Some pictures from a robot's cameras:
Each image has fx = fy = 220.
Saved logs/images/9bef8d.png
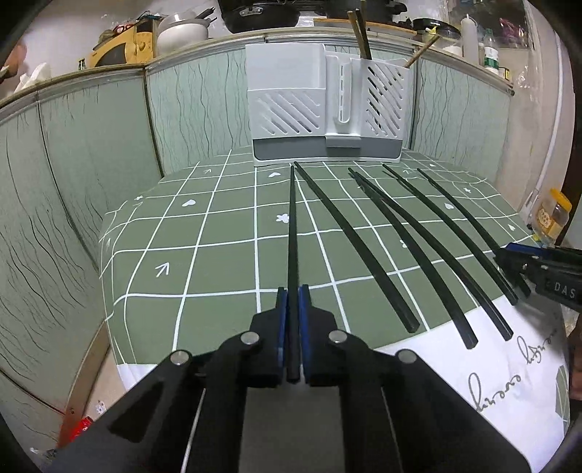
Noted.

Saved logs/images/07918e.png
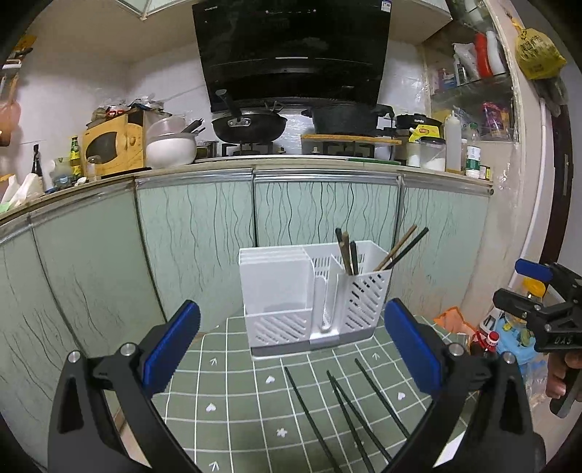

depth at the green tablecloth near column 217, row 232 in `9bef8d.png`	18 cm.
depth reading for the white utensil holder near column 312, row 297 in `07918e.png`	33 cm.
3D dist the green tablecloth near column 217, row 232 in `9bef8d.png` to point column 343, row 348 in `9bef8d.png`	14 cm.
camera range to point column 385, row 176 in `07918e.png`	61 cm.
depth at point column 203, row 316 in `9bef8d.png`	12 cm.
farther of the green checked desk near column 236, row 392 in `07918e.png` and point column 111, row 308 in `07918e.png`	Point column 111, row 308 in `07918e.png`.
